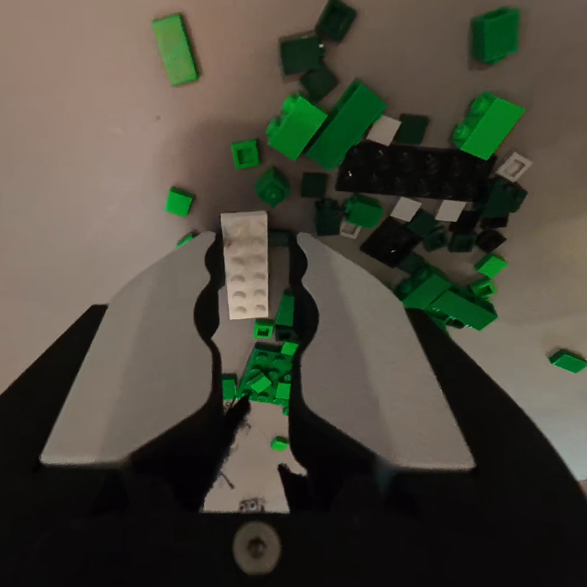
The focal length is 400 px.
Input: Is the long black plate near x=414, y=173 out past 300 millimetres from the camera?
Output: No.
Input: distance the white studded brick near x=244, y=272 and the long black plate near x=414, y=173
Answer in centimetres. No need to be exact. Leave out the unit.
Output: 7
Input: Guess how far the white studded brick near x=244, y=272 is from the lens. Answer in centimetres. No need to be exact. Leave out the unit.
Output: 15
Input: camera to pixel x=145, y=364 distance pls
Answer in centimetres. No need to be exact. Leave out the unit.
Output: 8
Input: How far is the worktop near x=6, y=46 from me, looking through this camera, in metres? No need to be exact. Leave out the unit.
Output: 0.10
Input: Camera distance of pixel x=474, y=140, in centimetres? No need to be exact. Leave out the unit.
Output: 12
